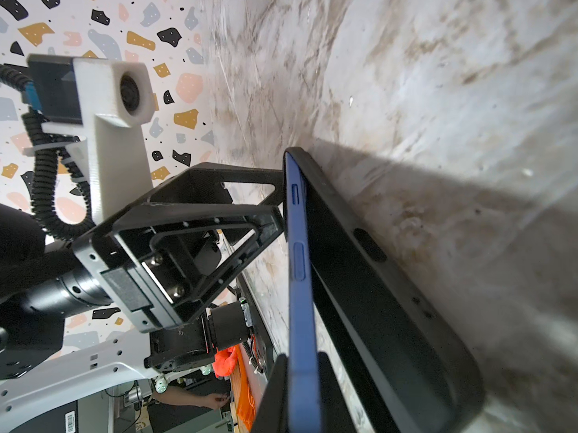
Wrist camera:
- Let me know the depth of the spot at pixel <385, 242>. Report lengths in inches. Round it.
- 4 inches
- Give the depth of the blue-edged phone at <301, 308> relative to the camera. Report lengths in inches. Round it.
- 3 inches
- In the actual world, the blue-edged phone at <301, 308> is how far from the spot at pixel <385, 242> in inches? Round it.
- 2 inches
- How much more distant than the black phone case at <380, 308> is the spot at pixel <179, 207> in inches? Round it.
- 2 inches
- Which is nearer in depth, the spot at pixel <254, 353> or the spot at pixel <302, 377>?
- The spot at pixel <302, 377>
- Is the spot at pixel <498, 201> less than 2 inches away from where the picture was taken? Write 1 for yes and 0 for no.
- 0
